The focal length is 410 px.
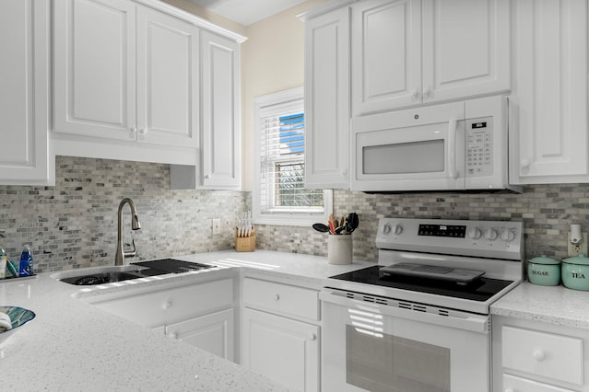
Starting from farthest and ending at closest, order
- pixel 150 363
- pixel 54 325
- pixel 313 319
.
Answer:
pixel 313 319
pixel 54 325
pixel 150 363

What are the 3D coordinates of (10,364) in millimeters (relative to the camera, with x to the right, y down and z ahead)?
(-674, 401, 975)

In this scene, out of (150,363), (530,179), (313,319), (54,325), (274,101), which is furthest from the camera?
(274,101)

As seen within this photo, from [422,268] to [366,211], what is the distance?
0.66 m

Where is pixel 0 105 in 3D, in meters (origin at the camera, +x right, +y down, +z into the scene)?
(-1.35, -0.42, 1.88)

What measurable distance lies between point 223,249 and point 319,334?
1.38m

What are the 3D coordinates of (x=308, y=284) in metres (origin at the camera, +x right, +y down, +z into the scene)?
(0.07, 0.48, 2.20)

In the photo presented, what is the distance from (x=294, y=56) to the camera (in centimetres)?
308

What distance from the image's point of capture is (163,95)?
2543mm

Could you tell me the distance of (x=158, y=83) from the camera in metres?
2.52

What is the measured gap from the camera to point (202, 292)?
236cm

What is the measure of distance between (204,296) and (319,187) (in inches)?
37.1

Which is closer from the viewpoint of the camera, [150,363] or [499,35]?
[150,363]

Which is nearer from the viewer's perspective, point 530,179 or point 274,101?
point 530,179

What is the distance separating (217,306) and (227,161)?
3.41 ft

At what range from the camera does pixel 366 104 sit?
2.32 meters

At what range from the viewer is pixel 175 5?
2968mm

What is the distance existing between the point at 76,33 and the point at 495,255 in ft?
7.95

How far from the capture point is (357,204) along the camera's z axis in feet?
8.91

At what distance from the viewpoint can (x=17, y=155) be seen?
193 cm

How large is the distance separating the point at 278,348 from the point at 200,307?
503 millimetres

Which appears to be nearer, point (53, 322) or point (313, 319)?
point (53, 322)

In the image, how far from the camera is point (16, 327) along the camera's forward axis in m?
1.08
